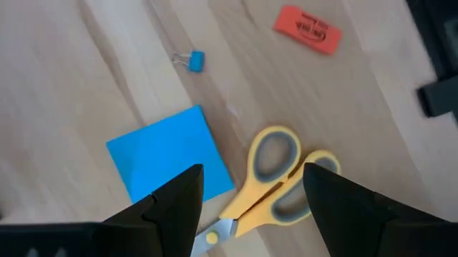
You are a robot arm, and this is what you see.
To grasp the red eraser, what opening width is needed (metres)? A rough figure will do. Number only. -> 0.02
How far does the red eraser extend at its longest (metres)? A rough figure will do. Number only. -> 0.05
Give me the range from the camera to the yellow-handled scissors. (in metres) A rough figure will do. Number only. -> 0.17
What's the depth to the red eraser (metres)? A rough figure will do. Number only. -> 0.16
depth from camera for the small blue binder clip
(in metres) A rough figure will do. Number only. -> 0.17
